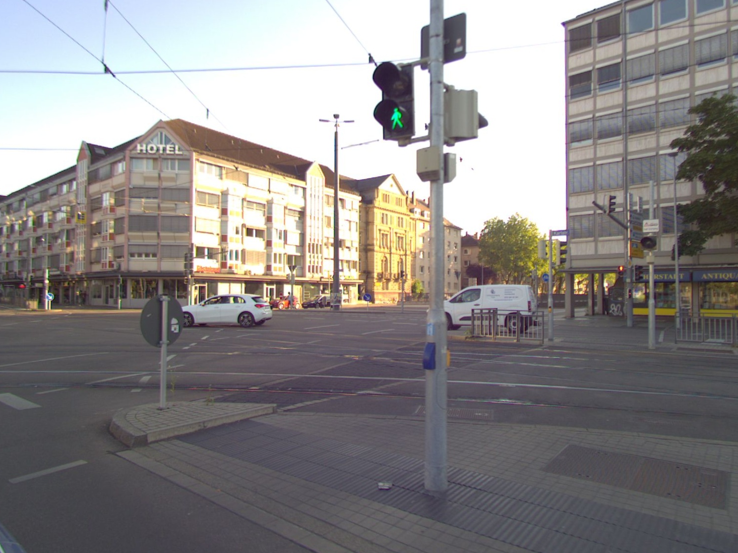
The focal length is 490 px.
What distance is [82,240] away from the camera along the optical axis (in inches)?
2355

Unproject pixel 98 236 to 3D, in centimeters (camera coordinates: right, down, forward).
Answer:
(-3184, -465, 5876)

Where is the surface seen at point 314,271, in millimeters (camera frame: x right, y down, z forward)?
(-7528, -643, 68039)

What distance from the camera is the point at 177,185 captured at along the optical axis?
5330cm

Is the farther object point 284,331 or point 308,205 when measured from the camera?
point 308,205

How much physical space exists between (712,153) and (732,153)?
168 centimetres

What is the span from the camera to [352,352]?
1305 cm

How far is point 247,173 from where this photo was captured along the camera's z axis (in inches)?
2339

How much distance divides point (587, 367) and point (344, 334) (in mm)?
9916

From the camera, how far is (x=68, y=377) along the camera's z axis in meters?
8.86

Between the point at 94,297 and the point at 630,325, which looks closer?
the point at 630,325

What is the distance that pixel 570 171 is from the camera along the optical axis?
32697 mm

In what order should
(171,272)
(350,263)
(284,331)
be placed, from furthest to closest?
(350,263)
(171,272)
(284,331)

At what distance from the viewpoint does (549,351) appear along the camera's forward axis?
13383 millimetres

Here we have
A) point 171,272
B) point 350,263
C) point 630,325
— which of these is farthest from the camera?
point 350,263

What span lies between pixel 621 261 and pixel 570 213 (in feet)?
14.6

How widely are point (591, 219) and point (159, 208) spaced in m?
42.4

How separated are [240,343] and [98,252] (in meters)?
50.6

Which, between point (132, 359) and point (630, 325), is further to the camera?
point (630, 325)

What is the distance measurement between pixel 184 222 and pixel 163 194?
3.55 metres

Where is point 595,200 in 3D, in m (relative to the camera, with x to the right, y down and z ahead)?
(14.64, -4.76, 31.78)

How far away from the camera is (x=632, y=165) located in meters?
30.2

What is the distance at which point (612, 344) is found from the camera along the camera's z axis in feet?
48.8
